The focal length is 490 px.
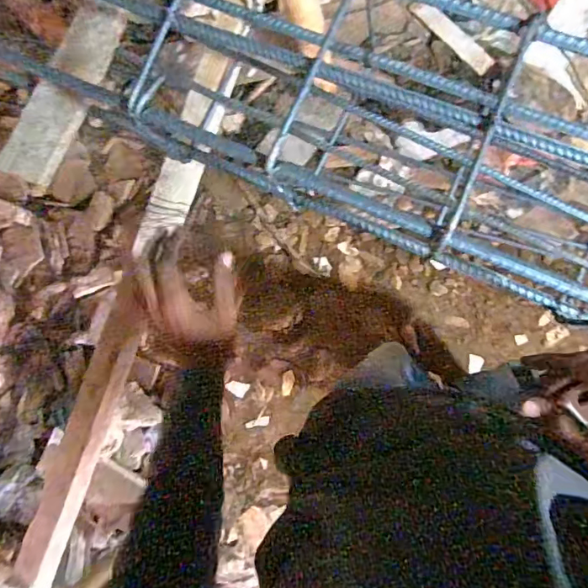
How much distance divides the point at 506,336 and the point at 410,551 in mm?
848

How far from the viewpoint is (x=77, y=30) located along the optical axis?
55.7cm

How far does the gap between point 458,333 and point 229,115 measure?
902 mm

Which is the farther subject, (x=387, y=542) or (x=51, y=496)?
(x=51, y=496)

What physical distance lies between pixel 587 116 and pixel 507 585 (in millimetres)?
1152

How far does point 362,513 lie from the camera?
1.705ft

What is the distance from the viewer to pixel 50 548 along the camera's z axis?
24.53 inches

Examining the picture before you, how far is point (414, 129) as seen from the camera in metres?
0.54

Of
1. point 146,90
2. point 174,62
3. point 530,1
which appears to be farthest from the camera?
point 530,1

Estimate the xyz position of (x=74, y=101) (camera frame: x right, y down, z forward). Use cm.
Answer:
(-26.8, -23.7, 57.9)

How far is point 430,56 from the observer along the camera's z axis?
4.011ft

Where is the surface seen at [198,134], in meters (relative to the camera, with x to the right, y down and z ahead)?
(-0.120, -0.202, 0.598)

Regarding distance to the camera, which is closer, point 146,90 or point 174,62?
point 146,90

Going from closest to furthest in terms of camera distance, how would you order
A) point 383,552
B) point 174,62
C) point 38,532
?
point 383,552 < point 174,62 < point 38,532

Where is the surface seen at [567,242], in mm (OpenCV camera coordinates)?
(292, -57, 520)

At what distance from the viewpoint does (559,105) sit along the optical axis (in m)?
1.17

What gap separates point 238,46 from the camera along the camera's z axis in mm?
575

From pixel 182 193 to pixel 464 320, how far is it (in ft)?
2.89

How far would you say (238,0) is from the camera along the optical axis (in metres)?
0.56

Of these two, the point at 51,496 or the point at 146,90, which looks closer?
the point at 146,90

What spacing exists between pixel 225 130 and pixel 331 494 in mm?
441

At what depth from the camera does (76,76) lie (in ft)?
1.89

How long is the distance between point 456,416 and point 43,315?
1364 mm
